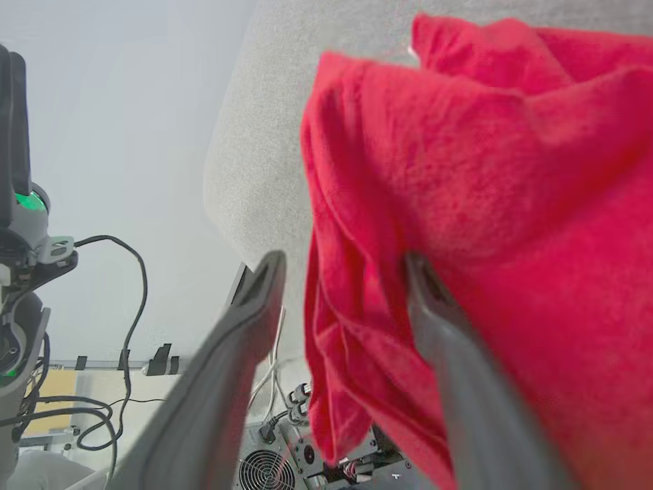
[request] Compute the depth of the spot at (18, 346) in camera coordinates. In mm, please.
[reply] 222 millimeters.
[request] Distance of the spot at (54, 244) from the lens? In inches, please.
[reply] 8.9 inches.
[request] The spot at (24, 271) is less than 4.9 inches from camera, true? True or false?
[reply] False.
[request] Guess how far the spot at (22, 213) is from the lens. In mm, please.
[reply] 180 millimeters.
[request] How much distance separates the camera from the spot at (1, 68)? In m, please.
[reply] 0.158 meters.
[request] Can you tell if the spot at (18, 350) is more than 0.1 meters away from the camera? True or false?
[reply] True.
